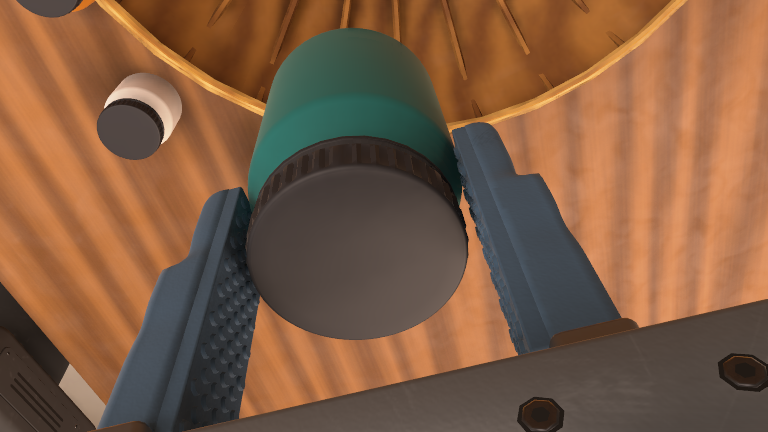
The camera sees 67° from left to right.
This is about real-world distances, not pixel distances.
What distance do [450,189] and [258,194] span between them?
47mm

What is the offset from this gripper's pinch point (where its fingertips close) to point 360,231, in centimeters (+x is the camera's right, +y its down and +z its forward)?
(0.3, 1.0, -3.0)

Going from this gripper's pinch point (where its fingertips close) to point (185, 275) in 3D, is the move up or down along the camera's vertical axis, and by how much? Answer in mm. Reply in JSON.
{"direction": "down", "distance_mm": 20}

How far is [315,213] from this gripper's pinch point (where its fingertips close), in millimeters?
35

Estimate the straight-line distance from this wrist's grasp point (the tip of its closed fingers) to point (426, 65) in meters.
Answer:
0.33

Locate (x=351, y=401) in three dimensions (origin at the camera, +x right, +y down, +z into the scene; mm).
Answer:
(-4, 22, 69)

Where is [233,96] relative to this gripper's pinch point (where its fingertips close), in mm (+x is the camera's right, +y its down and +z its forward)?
(-91, -71, 229)

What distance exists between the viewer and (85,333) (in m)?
0.67

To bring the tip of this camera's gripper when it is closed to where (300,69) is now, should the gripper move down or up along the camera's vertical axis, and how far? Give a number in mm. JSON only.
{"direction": "up", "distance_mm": 33}

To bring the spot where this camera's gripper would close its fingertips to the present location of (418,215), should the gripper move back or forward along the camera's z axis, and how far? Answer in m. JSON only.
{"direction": "back", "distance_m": 0.032}

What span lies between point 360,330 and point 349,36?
0.09 metres

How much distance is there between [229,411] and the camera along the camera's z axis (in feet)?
0.36

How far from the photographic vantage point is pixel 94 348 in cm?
68.1

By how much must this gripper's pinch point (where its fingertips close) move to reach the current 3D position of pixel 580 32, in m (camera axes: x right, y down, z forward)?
(0.153, -0.129, 0.279)

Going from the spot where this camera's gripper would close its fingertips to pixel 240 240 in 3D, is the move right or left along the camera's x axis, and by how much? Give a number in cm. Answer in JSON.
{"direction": "left", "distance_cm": 2.7}

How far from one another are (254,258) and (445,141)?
0.177ft

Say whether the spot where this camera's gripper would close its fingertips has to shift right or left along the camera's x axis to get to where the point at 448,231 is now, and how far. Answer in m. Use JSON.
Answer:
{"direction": "right", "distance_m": 0.021}

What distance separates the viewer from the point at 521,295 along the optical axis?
0.307 feet

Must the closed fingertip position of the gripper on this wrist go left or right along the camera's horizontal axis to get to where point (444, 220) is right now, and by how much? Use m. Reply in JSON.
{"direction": "right", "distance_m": 0.020}

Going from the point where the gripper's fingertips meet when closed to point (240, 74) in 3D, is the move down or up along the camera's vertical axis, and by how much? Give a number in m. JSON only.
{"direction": "up", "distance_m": 0.094}
